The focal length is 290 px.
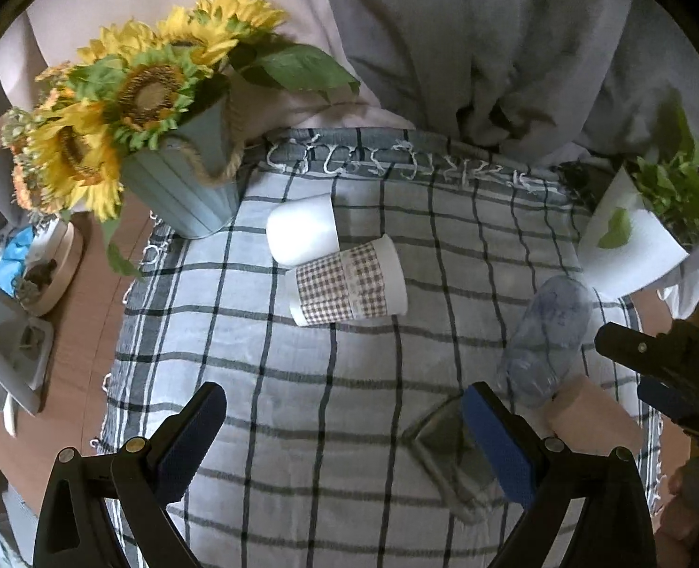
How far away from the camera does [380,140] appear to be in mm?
351

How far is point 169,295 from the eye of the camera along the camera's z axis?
28.2 centimetres

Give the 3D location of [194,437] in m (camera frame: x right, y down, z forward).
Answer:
(-0.050, 0.049, 0.074)

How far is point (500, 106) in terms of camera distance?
0.289 m

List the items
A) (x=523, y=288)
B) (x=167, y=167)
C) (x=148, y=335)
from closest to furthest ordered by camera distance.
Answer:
(x=167, y=167) → (x=148, y=335) → (x=523, y=288)

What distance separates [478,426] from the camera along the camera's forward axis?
0.289 feet

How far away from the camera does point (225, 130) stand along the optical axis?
233 mm

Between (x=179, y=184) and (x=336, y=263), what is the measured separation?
17.2 centimetres

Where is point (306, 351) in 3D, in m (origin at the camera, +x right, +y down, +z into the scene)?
(-0.040, 0.061, 0.256)

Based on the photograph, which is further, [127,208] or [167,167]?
[127,208]

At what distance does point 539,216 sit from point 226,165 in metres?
0.413

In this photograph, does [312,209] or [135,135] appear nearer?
[135,135]

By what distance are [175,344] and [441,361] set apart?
0.872 ft

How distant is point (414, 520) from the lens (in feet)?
0.590

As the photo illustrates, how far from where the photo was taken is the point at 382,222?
0.330 metres

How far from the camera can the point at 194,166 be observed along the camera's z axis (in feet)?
0.726

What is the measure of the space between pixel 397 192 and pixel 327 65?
18.2 cm
